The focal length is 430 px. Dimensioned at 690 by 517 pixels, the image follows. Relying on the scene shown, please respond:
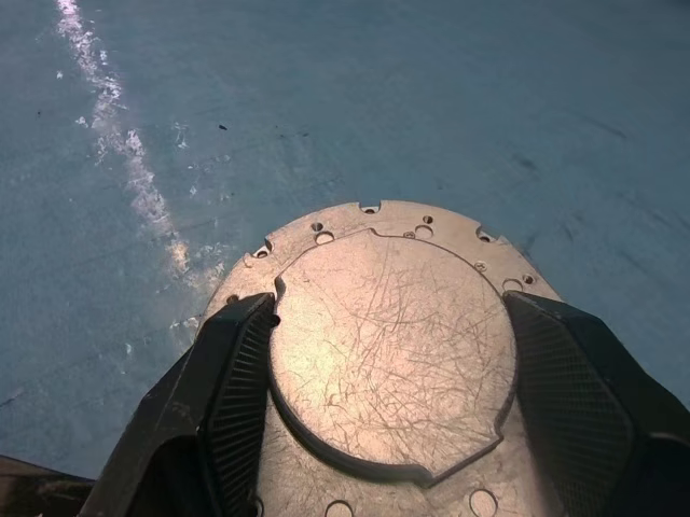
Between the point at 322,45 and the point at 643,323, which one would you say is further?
the point at 322,45

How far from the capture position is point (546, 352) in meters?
0.086

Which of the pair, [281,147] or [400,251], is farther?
[281,147]

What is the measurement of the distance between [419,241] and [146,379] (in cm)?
9.2

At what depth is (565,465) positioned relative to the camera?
7.7cm

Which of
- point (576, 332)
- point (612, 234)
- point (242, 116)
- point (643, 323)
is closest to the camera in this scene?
point (576, 332)

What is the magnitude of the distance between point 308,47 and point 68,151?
15.1 cm

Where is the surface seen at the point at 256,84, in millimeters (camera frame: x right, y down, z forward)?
(-47, -97, 234)

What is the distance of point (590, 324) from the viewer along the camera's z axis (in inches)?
3.15

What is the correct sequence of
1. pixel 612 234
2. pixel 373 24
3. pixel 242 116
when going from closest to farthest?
pixel 612 234 < pixel 242 116 < pixel 373 24

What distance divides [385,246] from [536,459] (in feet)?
0.192

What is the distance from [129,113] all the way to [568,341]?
0.214m

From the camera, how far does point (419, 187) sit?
19.6 centimetres

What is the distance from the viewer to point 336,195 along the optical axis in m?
0.188

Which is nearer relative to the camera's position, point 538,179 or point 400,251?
point 400,251

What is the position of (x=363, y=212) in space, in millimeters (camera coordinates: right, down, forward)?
(7, -14, 128)

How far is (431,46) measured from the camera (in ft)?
0.913

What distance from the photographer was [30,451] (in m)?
0.115

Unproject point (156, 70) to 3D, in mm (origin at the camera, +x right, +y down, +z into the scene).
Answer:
(-102, -105, 234)

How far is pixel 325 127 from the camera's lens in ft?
0.710

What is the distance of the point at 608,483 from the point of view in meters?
0.065

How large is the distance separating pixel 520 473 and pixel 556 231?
0.130 m

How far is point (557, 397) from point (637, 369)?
0.016 m
